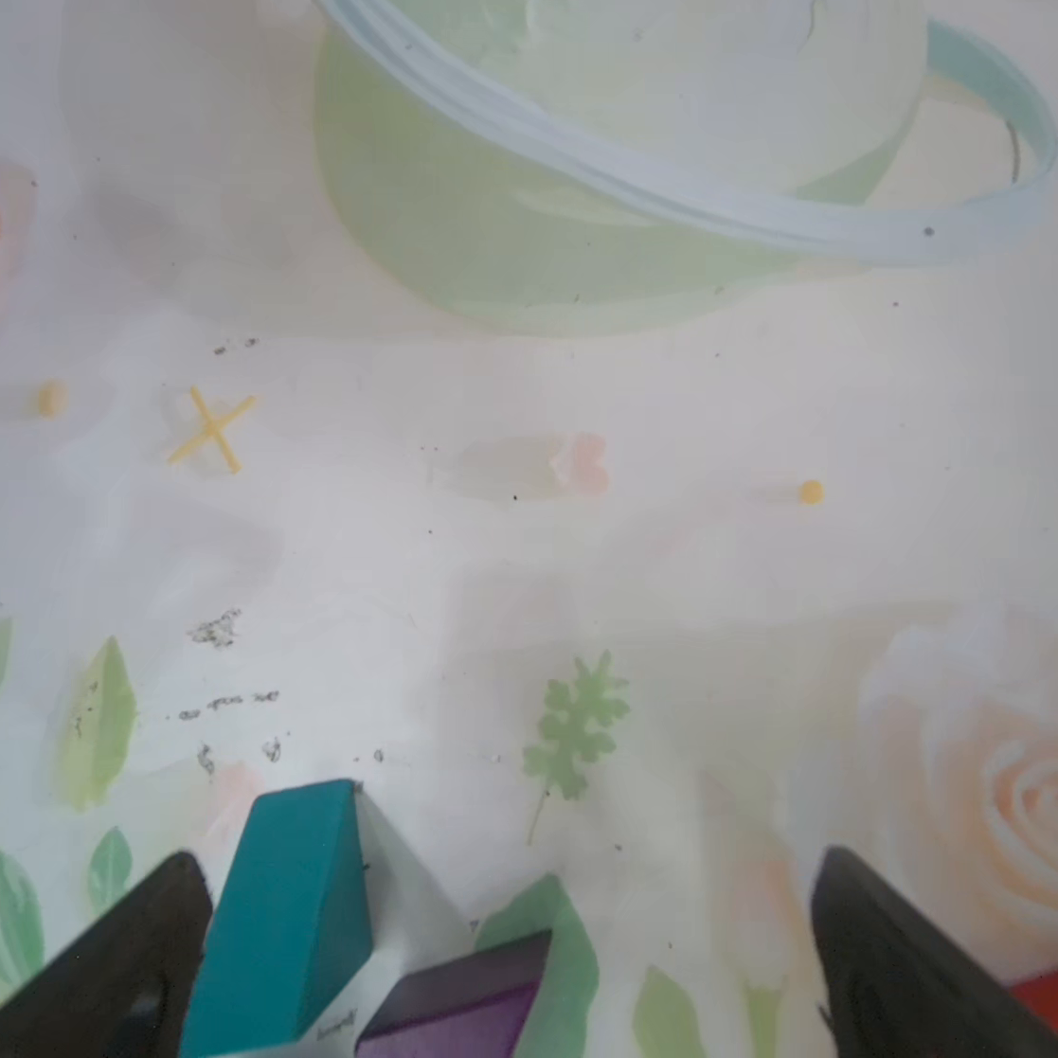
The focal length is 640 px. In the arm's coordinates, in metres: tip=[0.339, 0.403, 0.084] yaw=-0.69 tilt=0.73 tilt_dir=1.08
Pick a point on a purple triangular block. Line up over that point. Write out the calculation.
Purple triangular block: pixel (463, 999)
Spot straight below the gripper: (561, 801)
Offset right in the image ≈ -0.018 m
Offset up in the image ≈ -0.033 m
Image right, in the arm's axes = (cos(yaw), sin(yaw)) = (cos(-0.69), sin(-0.69)) = (0.771, -0.637)
Image up, in the arm's axes = (-sin(yaw), cos(yaw)) = (0.637, 0.771)
Move = offset right * image right + offset up * image up = -0.018 * (0.771, -0.637) + (-0.033) * (0.637, 0.771) = (-0.035, -0.014) m
New position = tip + move = (0.339, 0.403) + (-0.035, -0.014) = (0.304, 0.389) m
Distance to move = sqrt((-0.035)^2 + (-0.014)^2) = 0.038 m
Lined up to begin with (within 0.02 m)? 0.038 >= 0.02, so no
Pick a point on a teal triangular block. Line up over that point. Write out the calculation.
Teal triangular block: pixel (294, 906)
Spot straight below the gripper: (561, 801)
Offset right in the image ≈ -0.059 m
Offset up in the image ≈ -0.019 m
Image right, in the arm's axes = (cos(yaw), sin(yaw)) = (cos(-0.69), sin(-0.69)) = (0.771, -0.637)
Image up, in the arm's axes = (-sin(yaw), cos(yaw)) = (0.637, 0.771)
Move = offset right * image right + offset up * image up = -0.059 * (0.771, -0.637) + (-0.019) * (0.637, 0.771) = (-0.058, 0.023) m
New position = tip + move = (0.339, 0.403) + (-0.058, 0.023) = (0.281, 0.426) m
Distance to move = sqrt((-0.058)^2 + 0.023^2) = 0.062 m
Lined up to begin with (within 0.02 m)? 0.062 >= 0.02, so no
